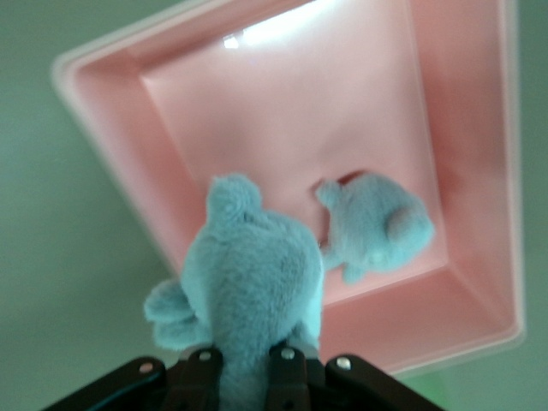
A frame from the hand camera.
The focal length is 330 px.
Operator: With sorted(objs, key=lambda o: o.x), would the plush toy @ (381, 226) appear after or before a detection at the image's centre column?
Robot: After
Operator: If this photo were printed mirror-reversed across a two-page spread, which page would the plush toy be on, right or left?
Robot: Left
